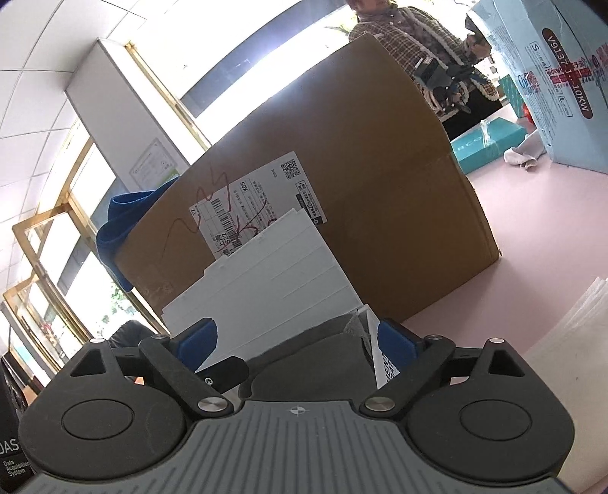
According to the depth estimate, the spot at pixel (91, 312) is 280.9cm from the camera.
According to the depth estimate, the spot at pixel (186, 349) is 10.4cm from the camera.
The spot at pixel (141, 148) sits 146.9cm from the camera.
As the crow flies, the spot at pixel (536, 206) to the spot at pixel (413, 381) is 37.6cm.
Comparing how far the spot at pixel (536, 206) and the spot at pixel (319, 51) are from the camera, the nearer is the spot at pixel (536, 206).
